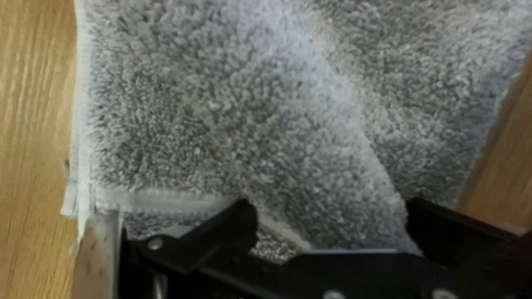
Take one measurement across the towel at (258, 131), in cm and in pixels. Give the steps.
Actual size ≈ 17.5 cm
Edges: (73, 131), (488, 131)
Apparent size = 488 − 73 = 415 px
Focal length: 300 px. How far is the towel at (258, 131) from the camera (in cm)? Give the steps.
Depth = focal length × actual size ÷ apparent size = 300 × 17.5 ÷ 415 = 12.7 cm
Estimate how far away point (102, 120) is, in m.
0.125
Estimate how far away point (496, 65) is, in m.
0.121
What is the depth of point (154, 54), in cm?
12.0
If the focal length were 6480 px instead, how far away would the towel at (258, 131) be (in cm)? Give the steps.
Depth = focal length × actual size ÷ apparent size = 6480 × 17.5 ÷ 415 = 273.3 cm
